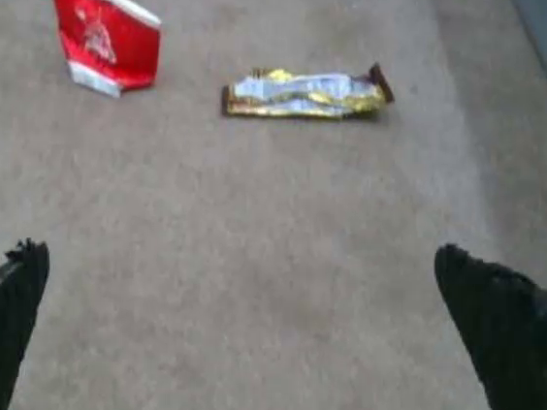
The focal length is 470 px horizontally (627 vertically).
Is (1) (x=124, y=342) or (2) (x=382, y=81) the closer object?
(1) (x=124, y=342)

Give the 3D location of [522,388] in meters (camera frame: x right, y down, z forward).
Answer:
(0.049, 0.028, 0.100)

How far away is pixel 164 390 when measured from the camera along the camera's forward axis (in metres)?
0.336

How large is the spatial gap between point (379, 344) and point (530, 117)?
1.231ft

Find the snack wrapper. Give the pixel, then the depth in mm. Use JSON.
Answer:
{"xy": [305, 93], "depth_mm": 596}

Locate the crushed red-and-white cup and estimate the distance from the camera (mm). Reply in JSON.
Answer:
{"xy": [105, 34], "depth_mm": 557}

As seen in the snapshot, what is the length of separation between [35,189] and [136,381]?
0.214 meters

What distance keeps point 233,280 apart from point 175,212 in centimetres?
8.9

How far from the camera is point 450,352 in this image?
39.4 centimetres

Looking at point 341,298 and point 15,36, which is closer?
point 341,298

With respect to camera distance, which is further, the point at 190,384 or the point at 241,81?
the point at 241,81

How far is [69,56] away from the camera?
580 mm

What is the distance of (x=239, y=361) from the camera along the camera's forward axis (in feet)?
1.186

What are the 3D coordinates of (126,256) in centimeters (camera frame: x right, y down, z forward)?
(-13.4, 3.5, 41.4)

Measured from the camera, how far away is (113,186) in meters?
0.470

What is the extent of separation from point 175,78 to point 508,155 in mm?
402

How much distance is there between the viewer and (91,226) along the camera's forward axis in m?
0.431

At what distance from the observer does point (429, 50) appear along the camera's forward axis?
0.729 metres

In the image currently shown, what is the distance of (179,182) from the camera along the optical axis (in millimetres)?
486
